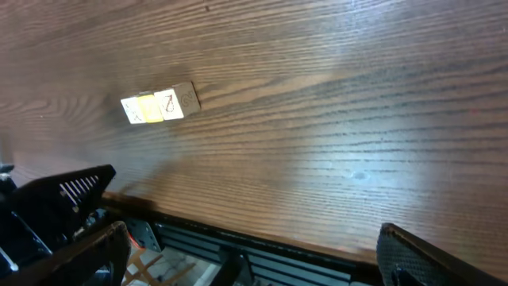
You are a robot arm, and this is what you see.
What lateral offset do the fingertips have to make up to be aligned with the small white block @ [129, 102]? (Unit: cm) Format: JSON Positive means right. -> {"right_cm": -14.0}
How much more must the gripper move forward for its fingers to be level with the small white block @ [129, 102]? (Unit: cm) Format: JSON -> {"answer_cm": 21.0}
